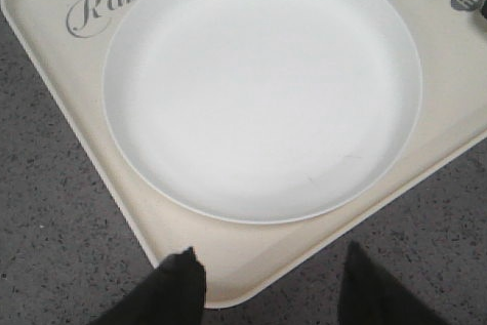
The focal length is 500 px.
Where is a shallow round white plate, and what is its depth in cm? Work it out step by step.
Location: (262, 72)
Opposite edges: (104, 87), (420, 87)
Size in the image = 420 - 104 = 316 px
True size ≈ 18.5 cm
Depth = focal length · true size / size in the image = 500 · 18.5 / 316 = 29.3 cm
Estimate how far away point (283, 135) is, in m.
0.30
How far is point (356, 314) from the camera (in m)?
0.11
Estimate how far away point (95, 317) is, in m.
0.26
